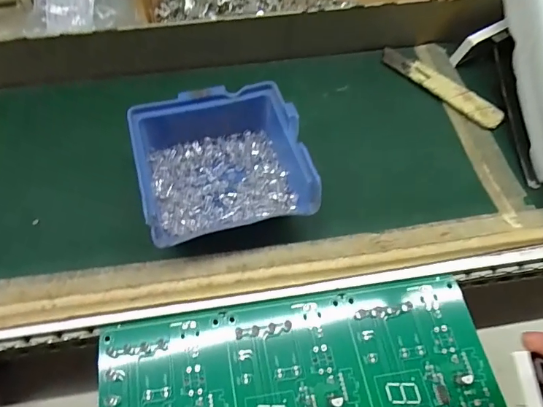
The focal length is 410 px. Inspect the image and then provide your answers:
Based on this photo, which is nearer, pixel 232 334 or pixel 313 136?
pixel 232 334

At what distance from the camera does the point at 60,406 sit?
0.323 meters

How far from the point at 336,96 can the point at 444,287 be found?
0.166 meters

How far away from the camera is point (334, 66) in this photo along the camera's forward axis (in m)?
0.358

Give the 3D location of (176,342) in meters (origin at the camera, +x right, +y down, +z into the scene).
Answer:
(-0.058, 0.085, 0.248)

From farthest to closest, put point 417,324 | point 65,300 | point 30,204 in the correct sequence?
1. point 30,204
2. point 417,324
3. point 65,300

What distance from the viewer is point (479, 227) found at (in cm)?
28.8

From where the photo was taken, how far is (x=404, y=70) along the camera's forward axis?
358 mm

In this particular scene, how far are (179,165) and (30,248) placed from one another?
142 millimetres

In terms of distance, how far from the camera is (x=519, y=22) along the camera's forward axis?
325mm

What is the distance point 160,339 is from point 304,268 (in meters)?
0.099

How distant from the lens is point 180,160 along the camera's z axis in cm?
28.6

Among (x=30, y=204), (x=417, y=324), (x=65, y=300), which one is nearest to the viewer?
(x=65, y=300)

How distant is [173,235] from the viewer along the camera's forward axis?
0.824 ft

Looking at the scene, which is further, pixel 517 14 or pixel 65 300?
pixel 517 14

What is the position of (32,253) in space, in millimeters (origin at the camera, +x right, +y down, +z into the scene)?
(-187, 39, 311)

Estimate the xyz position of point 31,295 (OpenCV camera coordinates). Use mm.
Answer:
(-145, 56, 241)

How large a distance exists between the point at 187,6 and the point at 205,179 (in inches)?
11.65

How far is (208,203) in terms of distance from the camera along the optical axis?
0.902 feet

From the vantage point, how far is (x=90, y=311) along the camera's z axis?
24.2 cm

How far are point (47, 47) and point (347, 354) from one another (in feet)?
0.999

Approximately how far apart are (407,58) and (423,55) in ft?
0.065
